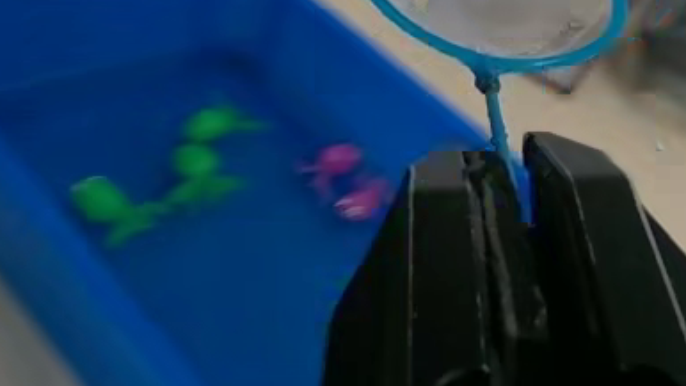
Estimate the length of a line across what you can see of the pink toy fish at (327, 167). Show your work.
Real size ≈ 2.8 cm
Endpoints: (311, 184), (350, 145)
Size in the image = √((350 − 311)² + (184 − 145)²) = 55 px
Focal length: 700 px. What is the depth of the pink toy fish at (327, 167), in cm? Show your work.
Distance = focal length × real size / size in the image = 700 × 2.8 / 55 = 35.6 cm
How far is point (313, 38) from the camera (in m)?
0.36
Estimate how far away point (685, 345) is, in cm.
6.0
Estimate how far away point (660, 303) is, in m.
0.06
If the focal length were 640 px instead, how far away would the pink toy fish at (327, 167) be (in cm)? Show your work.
Distance = focal length × real size / size in the image = 640 × 2.8 / 55 = 32.6 cm
